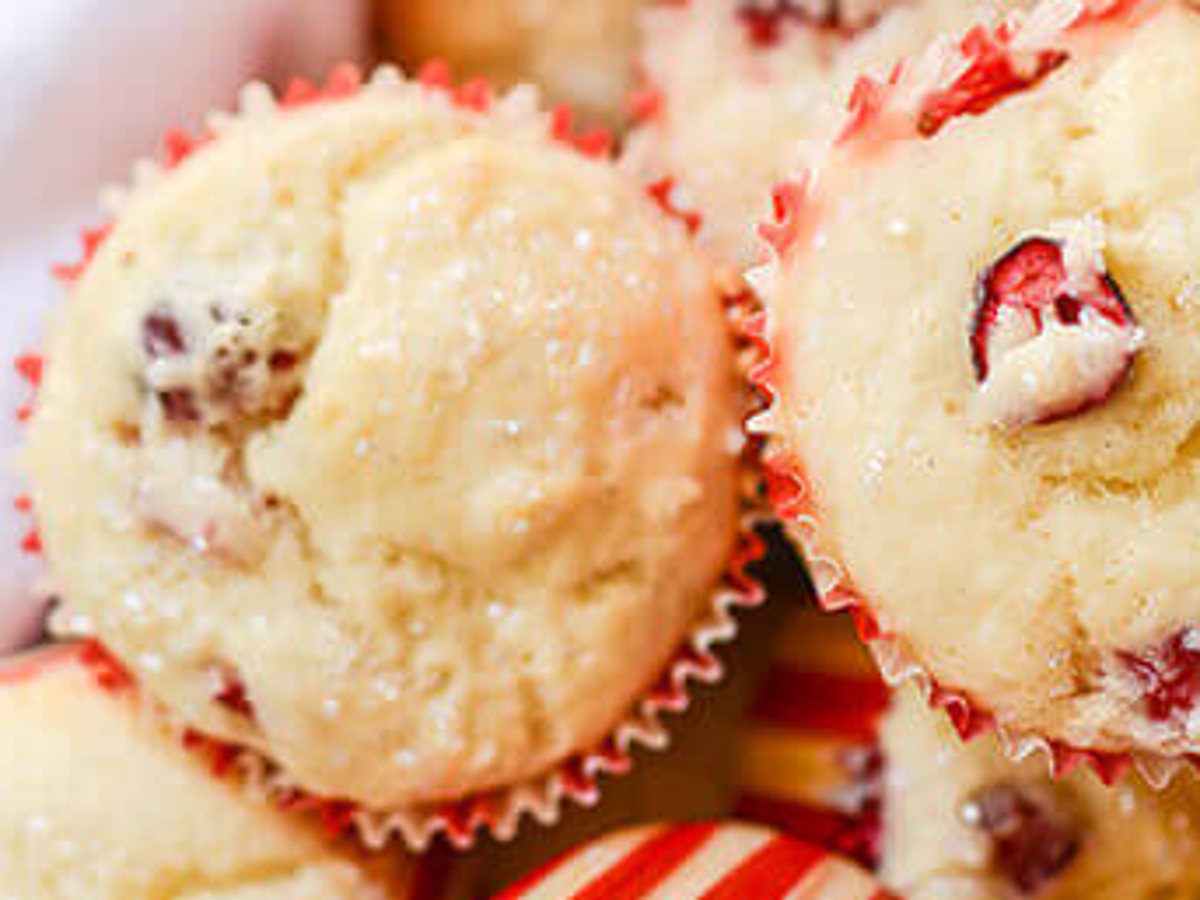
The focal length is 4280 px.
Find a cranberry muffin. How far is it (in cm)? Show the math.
Location: (393, 442)
Edge pixels: (204, 141), (582, 751)
Apparent size = sqrt((582 - 204)**2 + (751 - 141)**2) = 718 px
Actual size ~ 6.5 cm
Depth = focal length * actual size / apparent size = 4280 * 6.5 / 718 = 38.7 cm
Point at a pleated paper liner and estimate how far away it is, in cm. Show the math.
Location: (974, 92)
Edge pixels: (981, 29), (1170, 772)
Apparent size = sqrt((1170 - 981)**2 + (772 - 29)**2) = 767 px
Actual size ~ 6.7 cm
Depth = focal length * actual size / apparent size = 4280 * 6.7 / 767 = 37.4 cm
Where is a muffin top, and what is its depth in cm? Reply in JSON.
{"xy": [1142, 376], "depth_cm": 35.7}
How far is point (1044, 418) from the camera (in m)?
0.355
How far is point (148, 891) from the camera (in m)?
0.411
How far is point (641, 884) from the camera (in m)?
0.392
